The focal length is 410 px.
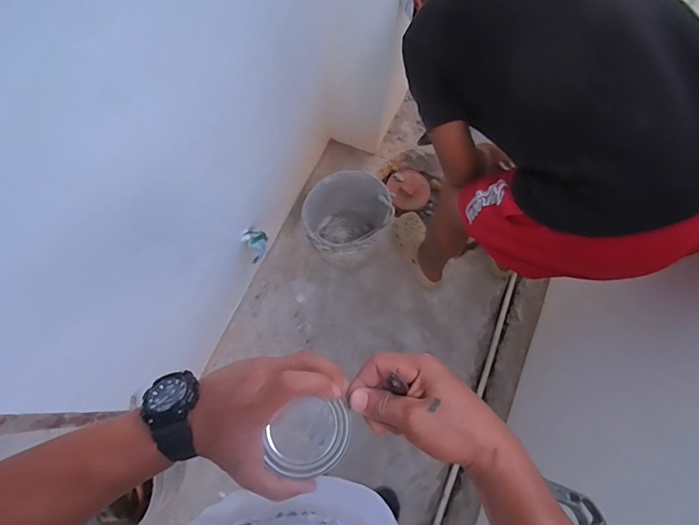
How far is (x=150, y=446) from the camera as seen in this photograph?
1.116ft

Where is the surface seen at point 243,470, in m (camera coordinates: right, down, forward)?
(-0.085, 0.166, 0.329)

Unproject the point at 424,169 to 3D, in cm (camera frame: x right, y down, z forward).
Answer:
(31.1, -38.4, 169.6)

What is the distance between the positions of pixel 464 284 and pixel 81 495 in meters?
1.357

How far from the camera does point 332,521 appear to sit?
384 millimetres

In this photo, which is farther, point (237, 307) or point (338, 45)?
point (237, 307)

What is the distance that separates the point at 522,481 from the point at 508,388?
122.2 centimetres

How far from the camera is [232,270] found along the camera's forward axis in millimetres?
1241

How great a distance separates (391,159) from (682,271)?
1070 mm

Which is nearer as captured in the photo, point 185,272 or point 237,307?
point 185,272

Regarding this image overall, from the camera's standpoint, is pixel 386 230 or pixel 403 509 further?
pixel 386 230

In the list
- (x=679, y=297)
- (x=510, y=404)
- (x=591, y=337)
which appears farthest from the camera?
(x=510, y=404)

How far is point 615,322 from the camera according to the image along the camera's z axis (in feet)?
3.109

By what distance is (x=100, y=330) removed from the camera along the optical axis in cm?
80.6

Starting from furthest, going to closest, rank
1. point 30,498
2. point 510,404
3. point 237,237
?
point 510,404
point 237,237
point 30,498

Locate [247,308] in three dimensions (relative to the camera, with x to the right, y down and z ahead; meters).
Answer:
(-0.365, 0.164, 1.464)

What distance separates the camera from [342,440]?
0.358m

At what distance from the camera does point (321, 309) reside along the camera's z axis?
1.473 metres

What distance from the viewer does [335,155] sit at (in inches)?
68.88

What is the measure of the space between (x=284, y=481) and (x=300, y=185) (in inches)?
50.27

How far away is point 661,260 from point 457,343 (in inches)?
34.53

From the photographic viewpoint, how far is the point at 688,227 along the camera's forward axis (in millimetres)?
611

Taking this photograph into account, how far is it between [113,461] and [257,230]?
968 millimetres
